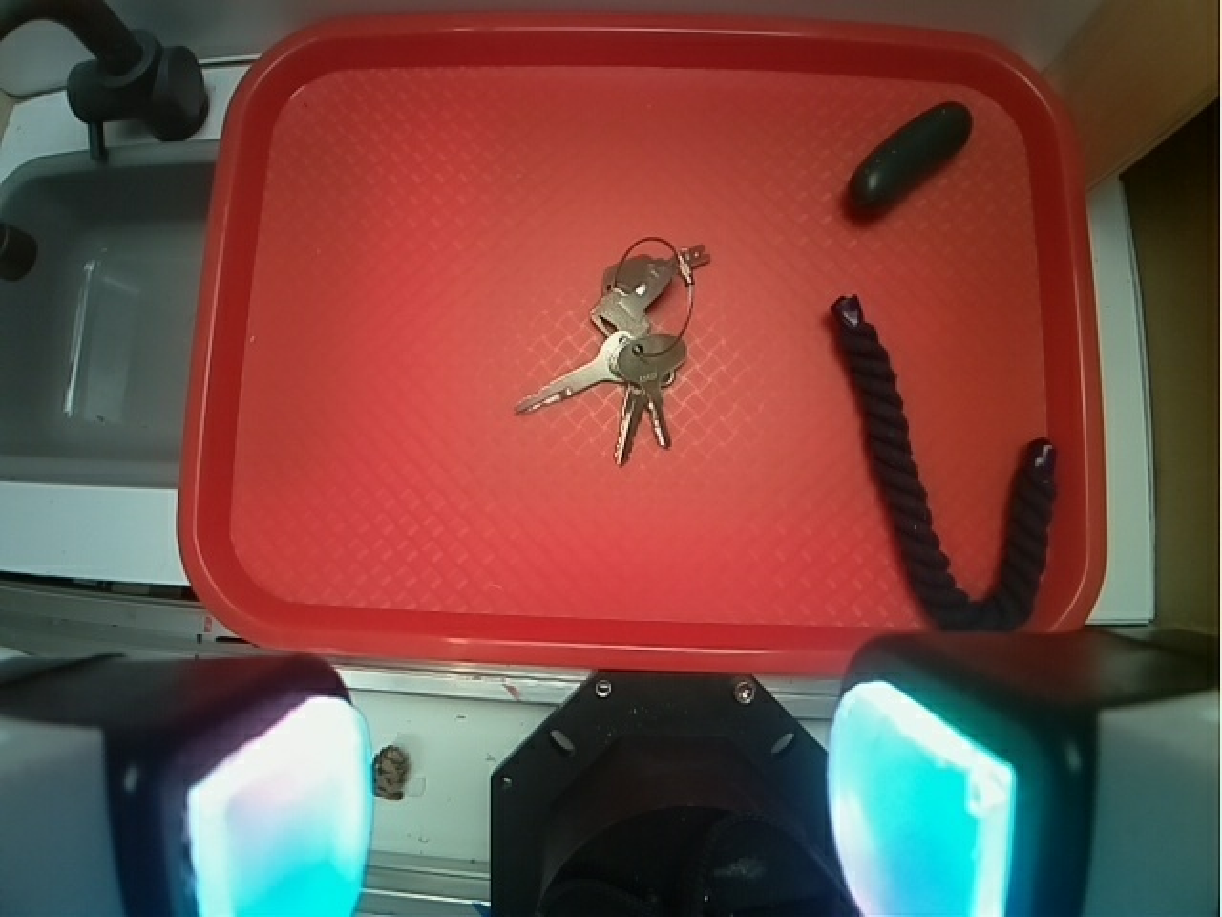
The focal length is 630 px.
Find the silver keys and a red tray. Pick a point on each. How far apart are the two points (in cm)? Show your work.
Silver keys: pixel (629, 352), depth ≈ 28.9 cm
Red tray: pixel (384, 516), depth ≈ 28.6 cm
Difference in the image plane ≈ 13.4 cm
Depth difference = 28.9 - 28.6 = 0.3 cm
Straight-line distance = sqrt(difference in the image plane^2 + depth difference^2) = sqrt(13.4^2 + 0.3^2) = 13.4 cm
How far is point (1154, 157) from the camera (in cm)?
27.7
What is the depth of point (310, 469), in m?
0.288
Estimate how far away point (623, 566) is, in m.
0.283
